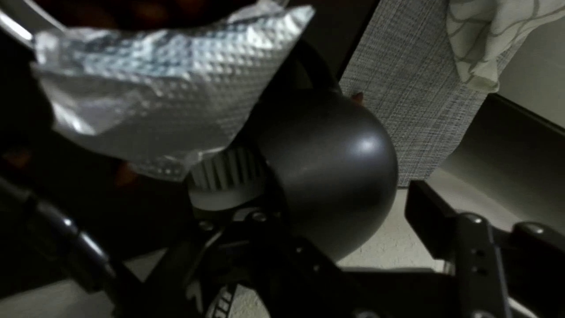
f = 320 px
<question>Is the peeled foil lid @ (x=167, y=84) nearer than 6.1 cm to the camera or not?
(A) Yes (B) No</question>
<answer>(B)</answer>
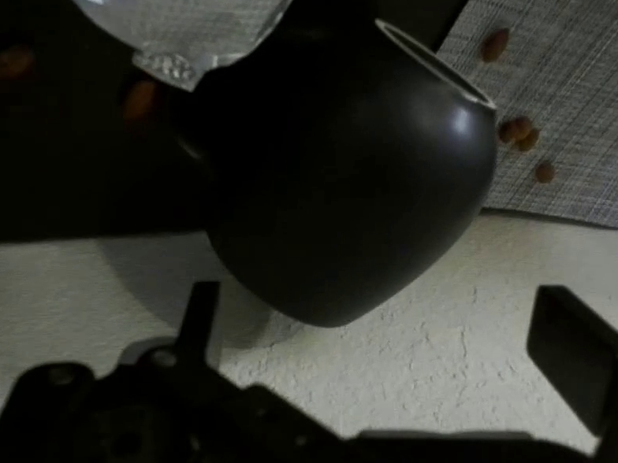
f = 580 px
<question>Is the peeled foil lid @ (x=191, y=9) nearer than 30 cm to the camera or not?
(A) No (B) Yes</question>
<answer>(B)</answer>
